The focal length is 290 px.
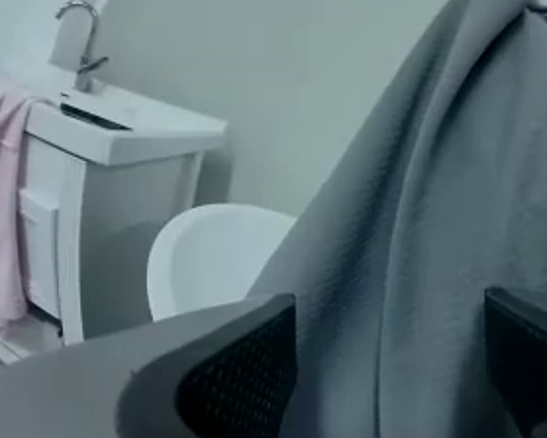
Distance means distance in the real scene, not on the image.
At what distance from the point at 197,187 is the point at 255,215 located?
1.429 feet

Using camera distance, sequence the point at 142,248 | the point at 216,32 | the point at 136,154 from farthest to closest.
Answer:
1. the point at 216,32
2. the point at 142,248
3. the point at 136,154

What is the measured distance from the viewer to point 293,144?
1005 millimetres

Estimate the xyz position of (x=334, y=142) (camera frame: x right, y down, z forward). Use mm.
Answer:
(195, -255, 972)

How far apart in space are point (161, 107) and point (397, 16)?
0.835m

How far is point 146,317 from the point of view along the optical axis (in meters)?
0.916

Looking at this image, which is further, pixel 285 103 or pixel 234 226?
pixel 285 103

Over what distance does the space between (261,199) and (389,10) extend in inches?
31.71

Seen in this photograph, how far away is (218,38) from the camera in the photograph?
3.199 feet

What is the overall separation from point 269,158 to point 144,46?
64.9 centimetres

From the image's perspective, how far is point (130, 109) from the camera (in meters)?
0.888

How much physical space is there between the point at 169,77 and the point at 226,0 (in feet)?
1.114

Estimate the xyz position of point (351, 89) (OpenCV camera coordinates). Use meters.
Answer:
(0.242, -0.432, 0.912)

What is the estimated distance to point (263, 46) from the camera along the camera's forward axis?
0.945 m

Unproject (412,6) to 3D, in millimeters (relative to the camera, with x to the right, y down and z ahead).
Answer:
(433, -738, 781)

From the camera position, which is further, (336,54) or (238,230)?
(336,54)

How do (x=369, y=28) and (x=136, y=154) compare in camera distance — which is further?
(x=369, y=28)

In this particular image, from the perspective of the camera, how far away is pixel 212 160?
1.084 m

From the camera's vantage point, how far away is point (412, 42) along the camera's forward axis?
817 mm

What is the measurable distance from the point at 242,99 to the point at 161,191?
43.0cm

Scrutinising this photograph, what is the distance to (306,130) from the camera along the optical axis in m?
0.983

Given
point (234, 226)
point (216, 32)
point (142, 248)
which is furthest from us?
point (216, 32)

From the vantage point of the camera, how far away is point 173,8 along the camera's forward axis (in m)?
0.989
